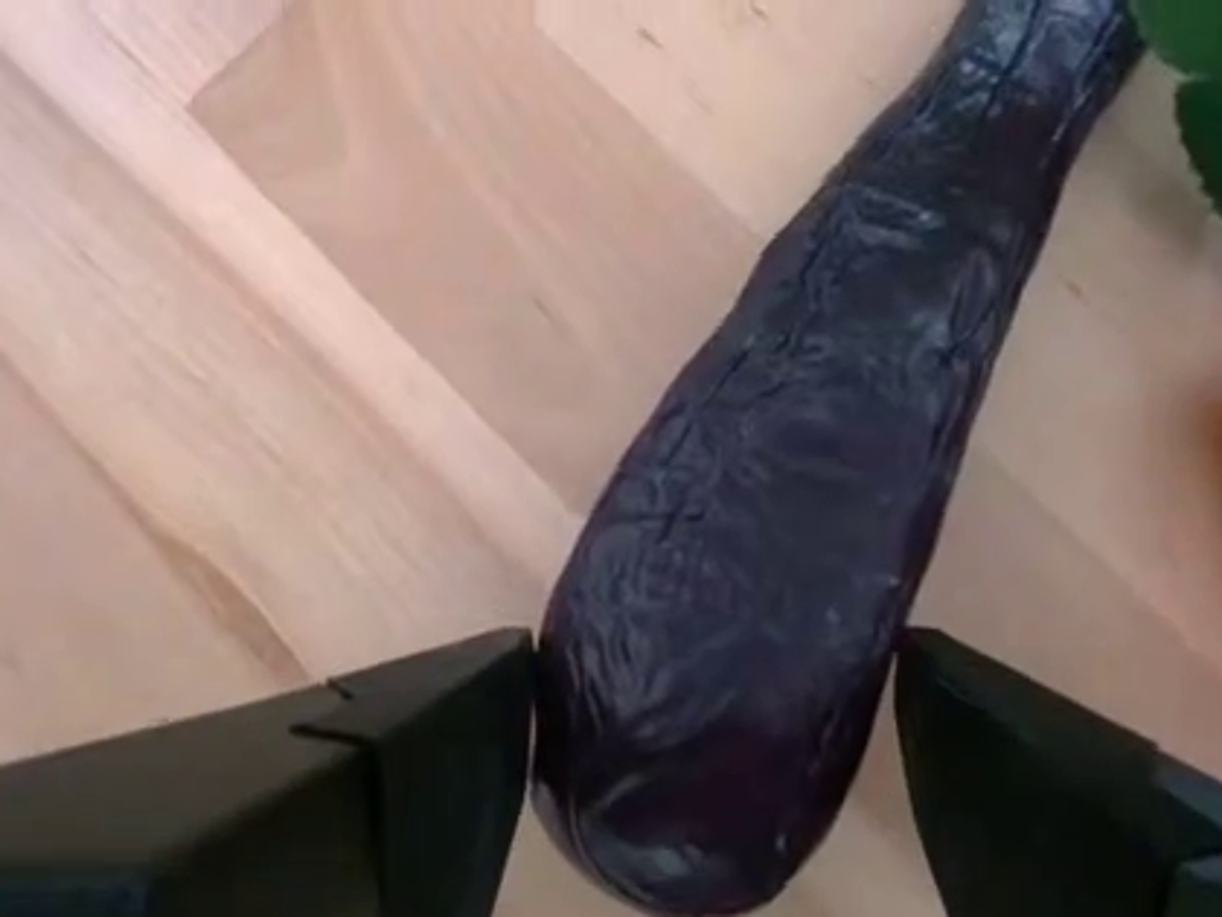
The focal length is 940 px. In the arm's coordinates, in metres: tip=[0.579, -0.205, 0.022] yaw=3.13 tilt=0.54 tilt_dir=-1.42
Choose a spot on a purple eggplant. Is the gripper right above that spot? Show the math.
Purple eggplant: pixel (816, 496)
Where the gripper would land: (697, 678)
Error right in the image ~ 0.013 m
Error up in the image ~ 0.019 m
Image right, in the arm's axes = (cos(yaw), sin(yaw)) = (cos(3.13), sin(3.13)) = (-1.000, 0.012)
Image up, in the arm's axes = (-sin(yaw), cos(yaw)) = (-0.012, -1.000)
Move = error right * image right + error up * image up = 0.013 * (-1.000, 0.012) + 0.019 * (-0.012, -1.000) = (-0.013, -0.019) m
New position = tip + move = (0.579, -0.205) + (-0.013, -0.019) = (0.566, -0.224) m
Length of the move = sqrt((-0.013)**2 + (-0.019)**2) = 0.023 m
Lined up (within 0.02 m)? 0.023 >= 0.02, so no
